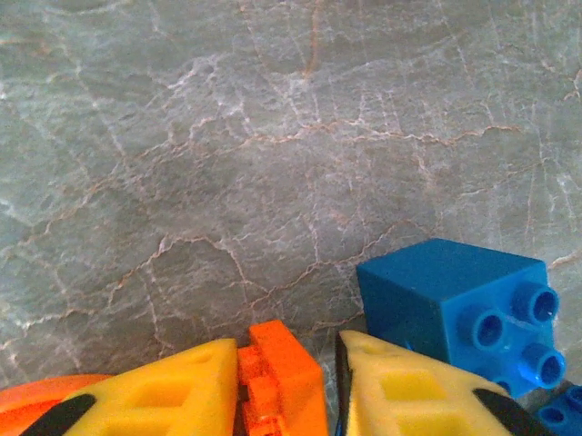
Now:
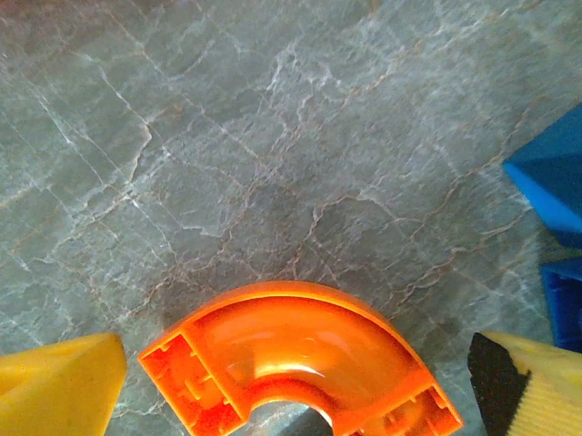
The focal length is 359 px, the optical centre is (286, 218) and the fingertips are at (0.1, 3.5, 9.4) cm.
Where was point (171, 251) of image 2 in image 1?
out of view
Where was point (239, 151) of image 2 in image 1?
[104, 137]
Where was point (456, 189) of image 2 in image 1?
[311, 273]
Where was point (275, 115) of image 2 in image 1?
[165, 119]
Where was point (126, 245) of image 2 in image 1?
out of view
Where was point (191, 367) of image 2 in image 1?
out of view
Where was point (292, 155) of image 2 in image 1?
[164, 171]
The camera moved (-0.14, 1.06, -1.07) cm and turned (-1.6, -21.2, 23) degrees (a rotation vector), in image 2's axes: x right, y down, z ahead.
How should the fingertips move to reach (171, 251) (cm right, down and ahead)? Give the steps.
Match in image 1: out of view, so can't triangulate
Depth ≈ 11.3 cm
Right of the camera = (x − centre x) × depth ÷ focal length = (171 − 286) × 11.3 ÷ 359 = -3.6 cm
Down from the camera = (y − centre y) × depth ÷ focal length = (251 − 218) × 11.3 ÷ 359 = 1.0 cm
From the fingertips = (right, down, depth) − fingertips = (-3.6, 1.0, 11.3) − (0.1, 3.5, 9.4) = (-3.7, -2.5, 1.9) cm
Would closing now pinch that exact spot? no
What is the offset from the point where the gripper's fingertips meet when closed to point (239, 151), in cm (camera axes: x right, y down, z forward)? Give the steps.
Match in image 1: (104, 137)
Lens distortion: small
With the camera's turn undone = (104, 137) rotated by (1.6, 21.2, -23) degrees = (230, 181)
Disparity in y = 181 − 151 = 30 px
Pixels from centre = 181 − 218 = -37 px
Depth = (focal length × move down − pixels from centre × move ahead) ÷ disparity = (359 × 1.06 − (-37) × (-1.07)) ÷ 30 = (380.54 − 39.59) ÷ 30 = 340.95 ÷ 30 = 11.4 cm
Right of the camera = (x − centre x) × depth ÷ focal length = (239 − 286) × 11.4 ÷ 359 = -1.5 cm
Down from the camera = (y − centre y) × depth ÷ focal length = (151 − 218) × 11.4 ÷ 359 = -2.1 cm
From the fingertips = (right, down, depth) − fingertips = (-1.5, -2.1, 11.4) − (0.1, 3.5, 9.4) = (-1.6, -5.6, 2.0) cm
Would closing now pinch that exact spot? no
